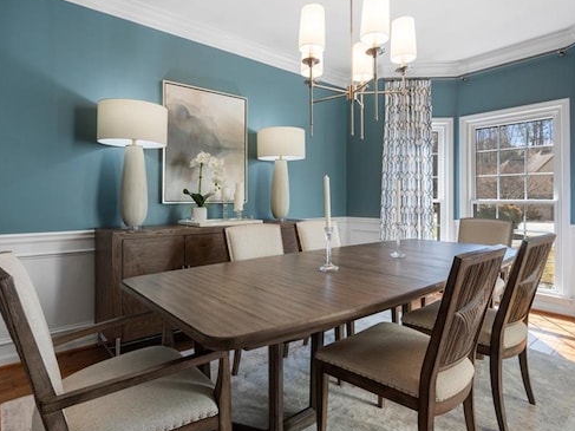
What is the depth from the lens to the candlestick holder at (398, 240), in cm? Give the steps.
Opposite edges: (395, 223), (399, 258)
Actual size parallel to the image plane ≈ 22.2 cm
Size in pixels = √((399 - 395)² + (258 - 223)²) = 35 px
Focal length ≈ 370 px
Depth = focal length · actual size / size in pixels = 370 · 22.2 / 35 = 234.7 cm
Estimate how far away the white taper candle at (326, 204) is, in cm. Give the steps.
Opposite edges: (326, 174), (328, 227)
Actual size parallel to the image plane ≈ 26.0 cm
Size in pixels = √((328 - 326)² + (227 - 174)²) = 53 px
Depth = focal length · actual size / size in pixels = 370 · 26.0 / 53 = 181.5 cm
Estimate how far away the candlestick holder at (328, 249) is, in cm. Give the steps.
Opposite edges: (328, 224), (328, 272)
Actual size parallel to the image plane ≈ 23.9 cm
Size in pixels = 272 - 224 = 48 px
Depth = focal length · actual size / size in pixels = 370 · 23.9 / 48 = 184.2 cm
